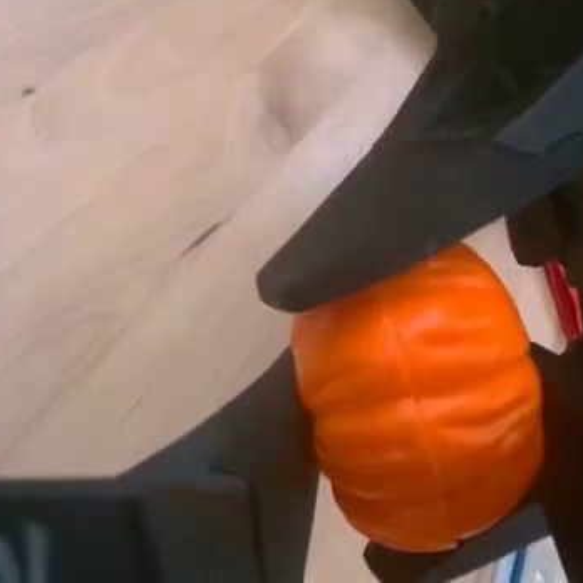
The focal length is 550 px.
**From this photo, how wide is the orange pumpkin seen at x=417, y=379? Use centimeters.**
About 3.6cm across.

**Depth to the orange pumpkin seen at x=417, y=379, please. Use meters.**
Its depth is about 0.078m.

